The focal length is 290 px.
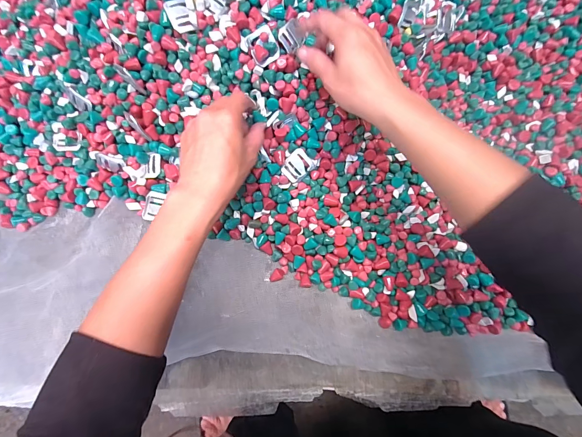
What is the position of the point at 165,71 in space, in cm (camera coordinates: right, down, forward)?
(-13.7, -16.1, 31.3)

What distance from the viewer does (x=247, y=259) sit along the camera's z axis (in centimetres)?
37.1

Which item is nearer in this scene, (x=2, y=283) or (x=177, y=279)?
(x=177, y=279)

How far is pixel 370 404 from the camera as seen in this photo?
0.360 m

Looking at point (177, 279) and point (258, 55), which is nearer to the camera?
point (177, 279)

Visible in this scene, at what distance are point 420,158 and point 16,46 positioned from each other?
0.471 meters

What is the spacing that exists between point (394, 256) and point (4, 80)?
526 mm

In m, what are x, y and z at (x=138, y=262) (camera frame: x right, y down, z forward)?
(-0.122, 0.035, 0.233)

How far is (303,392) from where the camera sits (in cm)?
35.8

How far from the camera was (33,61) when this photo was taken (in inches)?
13.10

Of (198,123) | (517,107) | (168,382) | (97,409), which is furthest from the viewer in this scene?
(517,107)

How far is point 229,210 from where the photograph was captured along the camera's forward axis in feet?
1.194

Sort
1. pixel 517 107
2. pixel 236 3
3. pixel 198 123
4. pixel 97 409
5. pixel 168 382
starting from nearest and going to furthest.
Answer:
pixel 97 409 < pixel 198 123 < pixel 236 3 < pixel 168 382 < pixel 517 107

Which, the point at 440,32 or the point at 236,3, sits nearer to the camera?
the point at 236,3

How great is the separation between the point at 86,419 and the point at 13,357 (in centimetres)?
23.0

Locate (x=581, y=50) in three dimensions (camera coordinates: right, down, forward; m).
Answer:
(0.392, -0.227, 0.393)

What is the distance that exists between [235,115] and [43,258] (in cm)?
30.4

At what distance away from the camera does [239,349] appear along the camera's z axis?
0.340 metres

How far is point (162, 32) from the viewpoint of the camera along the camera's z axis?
0.296 meters

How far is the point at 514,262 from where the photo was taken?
0.211 metres

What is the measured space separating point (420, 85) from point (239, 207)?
0.938 ft

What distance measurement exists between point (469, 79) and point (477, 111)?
0.174 ft

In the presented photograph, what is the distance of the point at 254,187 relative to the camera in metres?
0.350
